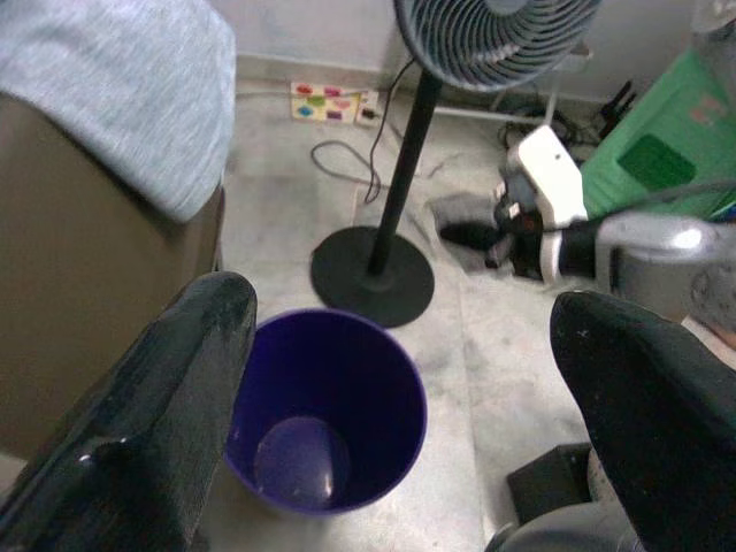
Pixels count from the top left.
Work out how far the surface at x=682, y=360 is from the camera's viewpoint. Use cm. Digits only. 6.6
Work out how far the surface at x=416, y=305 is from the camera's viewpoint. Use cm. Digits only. 104.3
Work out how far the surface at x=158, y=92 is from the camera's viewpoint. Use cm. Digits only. 25.3
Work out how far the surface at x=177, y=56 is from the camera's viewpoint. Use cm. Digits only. 26.8
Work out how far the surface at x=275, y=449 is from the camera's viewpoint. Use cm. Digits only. 80.5
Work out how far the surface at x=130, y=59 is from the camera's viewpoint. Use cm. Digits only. 23.8
